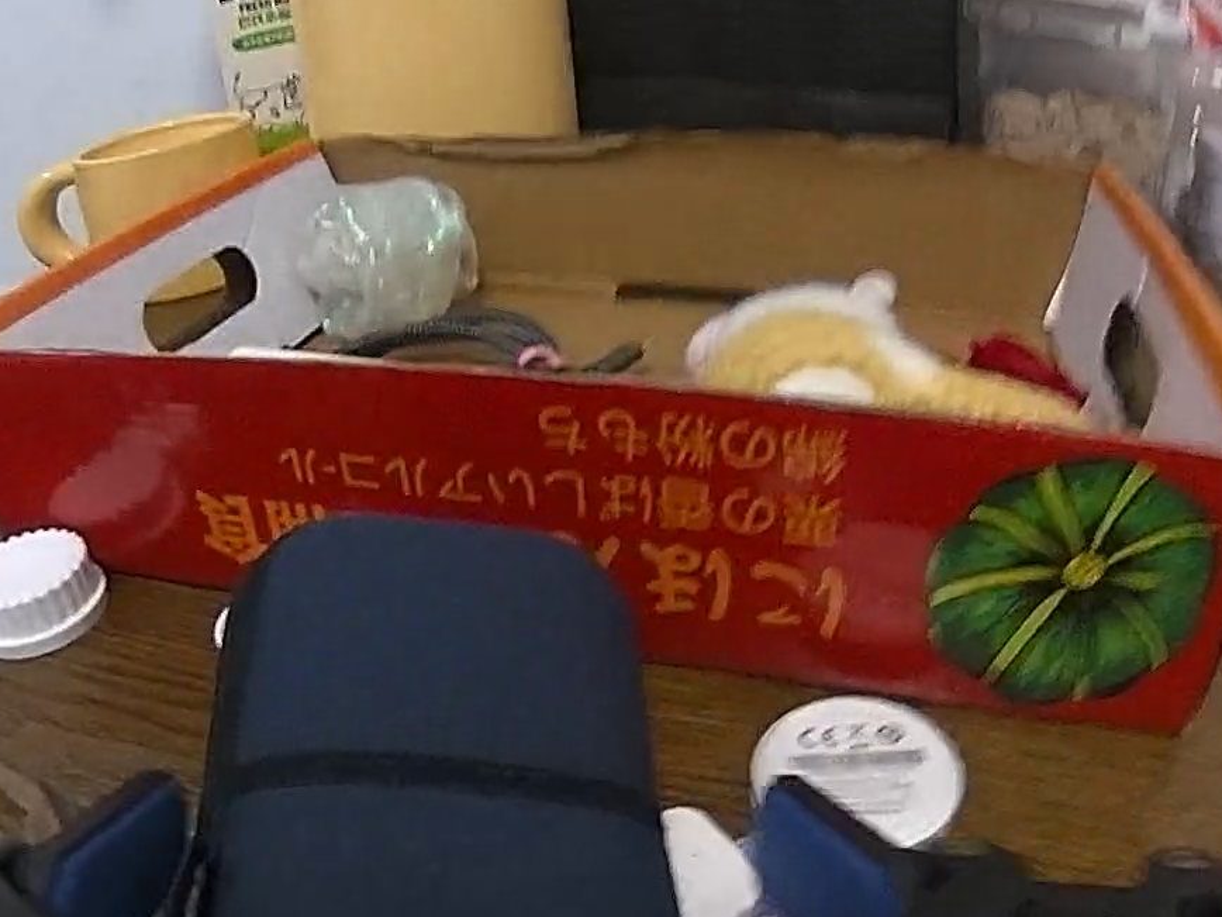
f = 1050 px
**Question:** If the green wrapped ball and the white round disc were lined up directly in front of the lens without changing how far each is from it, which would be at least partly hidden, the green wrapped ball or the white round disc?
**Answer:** The green wrapped ball

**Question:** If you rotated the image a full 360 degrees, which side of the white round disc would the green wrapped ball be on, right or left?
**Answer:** Left

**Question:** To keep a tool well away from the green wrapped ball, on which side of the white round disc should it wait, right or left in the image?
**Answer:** Right

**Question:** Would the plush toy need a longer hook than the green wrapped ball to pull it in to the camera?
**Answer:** No

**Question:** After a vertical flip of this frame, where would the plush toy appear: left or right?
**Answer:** Right

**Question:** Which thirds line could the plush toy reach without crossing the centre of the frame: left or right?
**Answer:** Right

